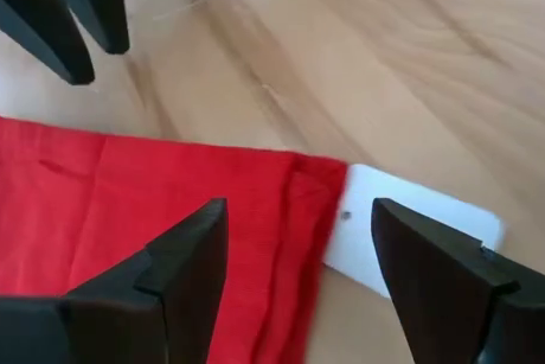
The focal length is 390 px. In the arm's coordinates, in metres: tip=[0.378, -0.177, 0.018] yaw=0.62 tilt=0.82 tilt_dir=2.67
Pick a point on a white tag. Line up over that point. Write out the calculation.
White tag: at (361, 240)
Going straight down, the gripper lands at: (330, 232)
Offset right in the picture: about 0.010 m
Offset up in the picture: about -0.003 m
Picture right, in the arm's axes = (cos(yaw), sin(yaw)) = (cos(0.62), sin(0.62)) = (0.814, 0.581)
Picture up, in the arm's axes = (-sin(yaw), cos(yaw)) = (-0.581, 0.814)
Move = offset right * picture right + offset up * picture up = 0.010 * (0.814, 0.581) + (-0.003) * (-0.581, 0.814) = (0.010, 0.003) m
Goal = tip + move = (0.378, -0.177) + (0.010, 0.003) = (0.388, -0.174) m
Length of the move = sqrt(0.010^2 + 0.003^2) = 0.010 m
Already lined up (within 0.02 m)? 0.010 < 0.02, so yes
